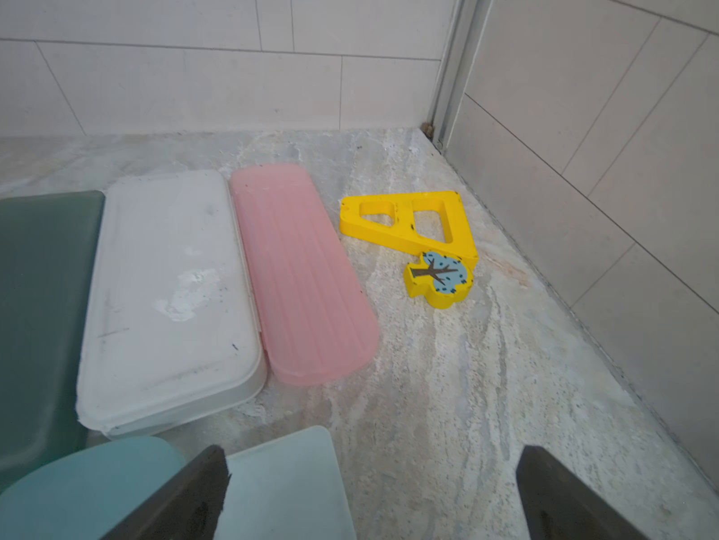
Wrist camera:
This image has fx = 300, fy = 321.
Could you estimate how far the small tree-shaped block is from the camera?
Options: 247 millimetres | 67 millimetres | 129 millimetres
247 millimetres
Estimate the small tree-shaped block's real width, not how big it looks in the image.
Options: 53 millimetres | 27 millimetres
53 millimetres
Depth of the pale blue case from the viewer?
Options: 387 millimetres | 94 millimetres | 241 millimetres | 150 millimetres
150 millimetres
